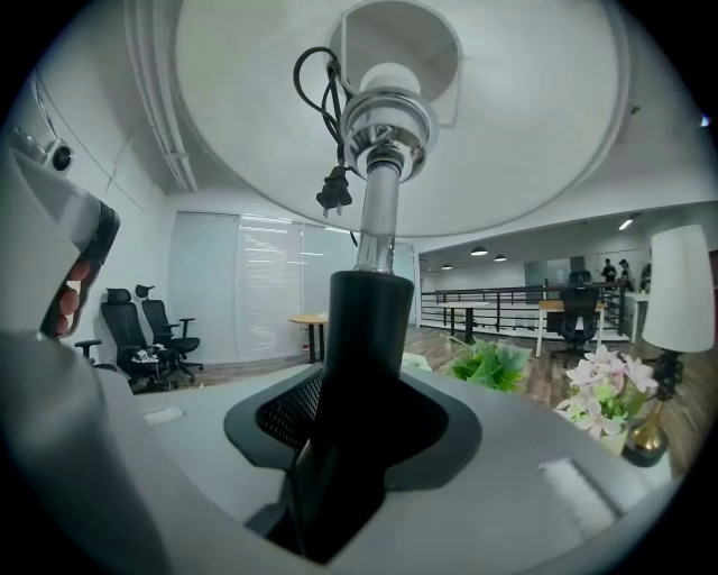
- distance from camera to the surface at (x=208, y=293): 7 feet
- depth of the surface at (x=224, y=301): 7 feet
- the surface at (x=301, y=277) observed depth: 9 feet
- the surface at (x=405, y=263) observed depth: 14 feet
- greater camera distance (the surface at (x=286, y=246), the surface at (x=485, y=313)): the surface at (x=485, y=313)
- camera depth of the surface at (x=231, y=203): 7 feet
